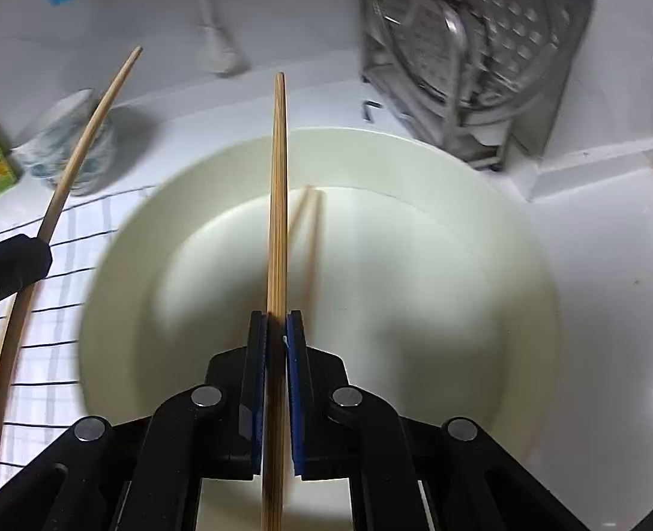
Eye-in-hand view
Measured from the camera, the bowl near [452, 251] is 27.3 centimetres away.
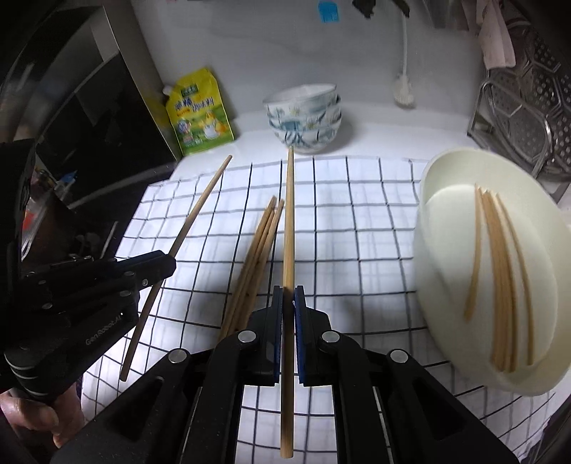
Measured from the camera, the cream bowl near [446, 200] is 21.8 centimetres away.
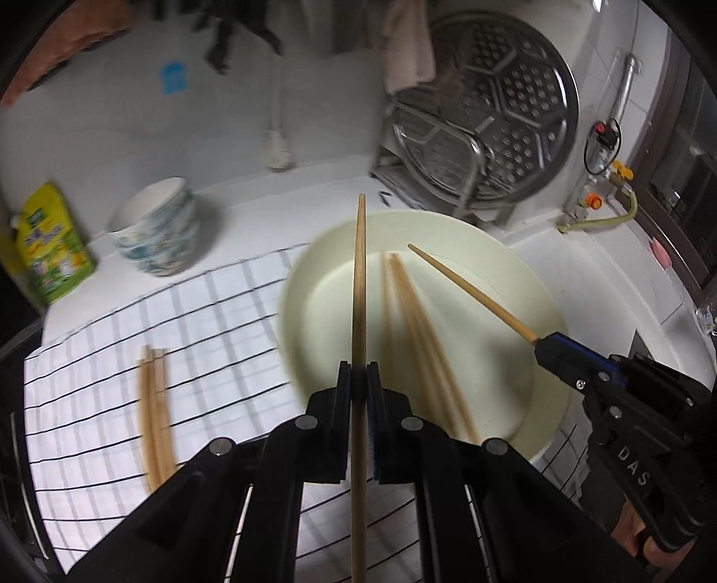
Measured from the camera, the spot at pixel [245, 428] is 21.7 centimetres away.
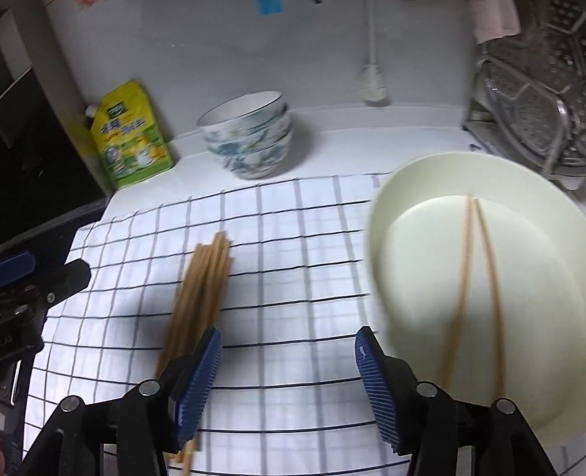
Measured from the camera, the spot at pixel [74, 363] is 23.7 centimetres away.
